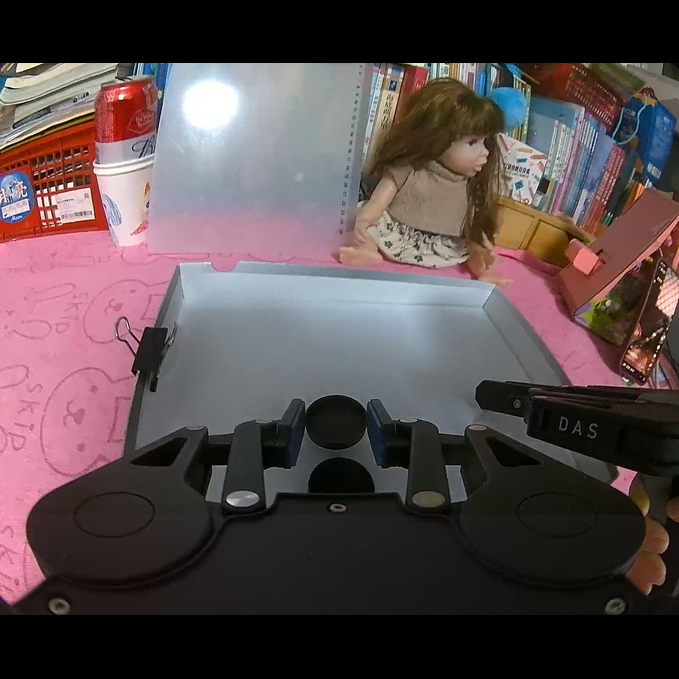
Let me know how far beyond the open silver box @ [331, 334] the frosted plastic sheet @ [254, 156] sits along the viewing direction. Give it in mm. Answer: 47
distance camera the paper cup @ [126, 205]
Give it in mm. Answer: 250
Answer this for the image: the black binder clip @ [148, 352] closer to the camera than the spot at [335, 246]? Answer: yes
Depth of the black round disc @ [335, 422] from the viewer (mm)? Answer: 165
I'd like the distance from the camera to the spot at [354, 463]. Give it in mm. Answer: 158
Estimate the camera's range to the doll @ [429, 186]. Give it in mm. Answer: 320
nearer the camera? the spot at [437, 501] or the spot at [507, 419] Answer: spot at [437, 501]
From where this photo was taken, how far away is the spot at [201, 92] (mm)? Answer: 233
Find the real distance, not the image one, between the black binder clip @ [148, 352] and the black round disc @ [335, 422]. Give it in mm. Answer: 110
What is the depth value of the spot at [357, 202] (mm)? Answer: 332
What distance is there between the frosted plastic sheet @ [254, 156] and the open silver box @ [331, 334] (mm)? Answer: 204
